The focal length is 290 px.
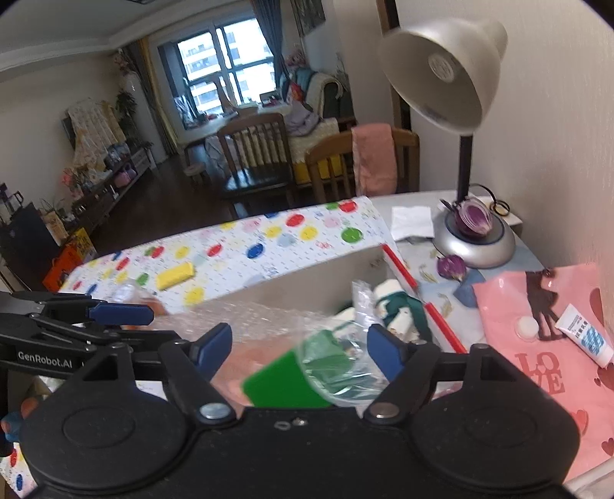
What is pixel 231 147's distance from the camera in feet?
5.720

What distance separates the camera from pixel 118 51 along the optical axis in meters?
2.892

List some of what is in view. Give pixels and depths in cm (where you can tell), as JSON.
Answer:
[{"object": "sponge", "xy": [284, 380], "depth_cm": 24.5}, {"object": "small tube", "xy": [585, 334]}, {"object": "desk lamp", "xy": [453, 96], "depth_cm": 24.7}]

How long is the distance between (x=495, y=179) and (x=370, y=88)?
1.493 meters

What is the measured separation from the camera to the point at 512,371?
0.066 m

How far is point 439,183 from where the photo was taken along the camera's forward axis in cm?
87.4

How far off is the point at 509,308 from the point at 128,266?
2.710ft

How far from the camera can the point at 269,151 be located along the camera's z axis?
1767mm

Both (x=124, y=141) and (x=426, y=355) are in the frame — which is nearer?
(x=426, y=355)

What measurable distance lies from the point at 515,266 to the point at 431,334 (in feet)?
0.913

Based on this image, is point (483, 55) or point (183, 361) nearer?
point (183, 361)

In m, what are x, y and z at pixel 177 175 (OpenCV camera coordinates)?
(-1.640, -1.120, 3.391)

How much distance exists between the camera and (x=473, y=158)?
62.2cm

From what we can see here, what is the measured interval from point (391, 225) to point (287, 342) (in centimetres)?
36.5

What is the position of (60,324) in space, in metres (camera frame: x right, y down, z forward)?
(-0.135, 0.035, 0.114)

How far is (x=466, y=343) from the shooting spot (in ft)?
1.096

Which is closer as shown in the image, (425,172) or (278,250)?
(278,250)

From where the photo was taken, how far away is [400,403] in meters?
0.059
